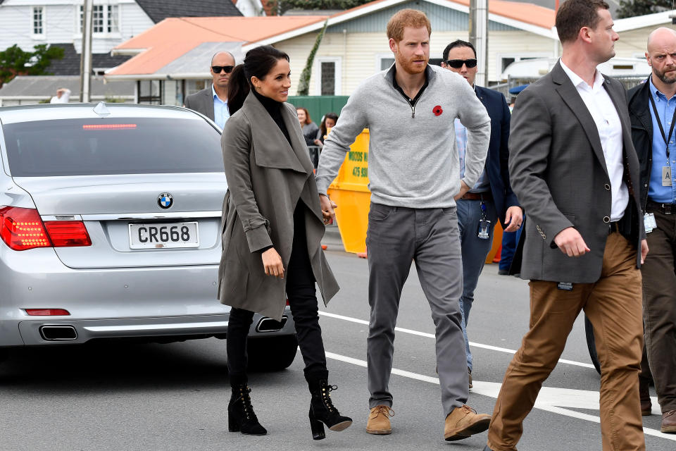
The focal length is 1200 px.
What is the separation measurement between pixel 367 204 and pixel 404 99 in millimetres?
9031

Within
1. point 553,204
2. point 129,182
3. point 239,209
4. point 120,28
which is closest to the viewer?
point 553,204

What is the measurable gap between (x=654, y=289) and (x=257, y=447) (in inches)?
85.0

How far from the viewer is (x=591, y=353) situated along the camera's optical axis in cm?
751

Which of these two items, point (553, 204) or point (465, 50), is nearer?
point (553, 204)

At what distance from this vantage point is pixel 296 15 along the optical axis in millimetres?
57125

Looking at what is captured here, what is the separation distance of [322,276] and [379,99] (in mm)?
914

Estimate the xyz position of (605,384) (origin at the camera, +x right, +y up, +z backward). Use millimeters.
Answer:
(1083, -643, -4867)

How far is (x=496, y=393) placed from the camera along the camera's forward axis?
22.7 feet

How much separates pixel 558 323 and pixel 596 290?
0.68 ft

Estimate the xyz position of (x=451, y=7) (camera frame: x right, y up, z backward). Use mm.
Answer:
(3127, 5993, -33031)

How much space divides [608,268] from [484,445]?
4.06 ft

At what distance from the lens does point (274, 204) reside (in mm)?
5703

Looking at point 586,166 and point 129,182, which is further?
point 129,182

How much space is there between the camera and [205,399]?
22.1 feet

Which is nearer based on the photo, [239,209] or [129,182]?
[239,209]

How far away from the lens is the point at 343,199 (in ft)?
51.0

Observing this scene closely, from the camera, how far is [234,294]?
582 cm

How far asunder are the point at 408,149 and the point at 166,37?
143 ft

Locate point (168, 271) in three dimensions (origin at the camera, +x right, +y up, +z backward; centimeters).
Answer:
(-94, -25, -663)

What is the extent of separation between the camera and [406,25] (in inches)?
230

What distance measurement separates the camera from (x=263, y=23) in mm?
46281

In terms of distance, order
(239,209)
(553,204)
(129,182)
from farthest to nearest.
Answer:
1. (129,182)
2. (239,209)
3. (553,204)
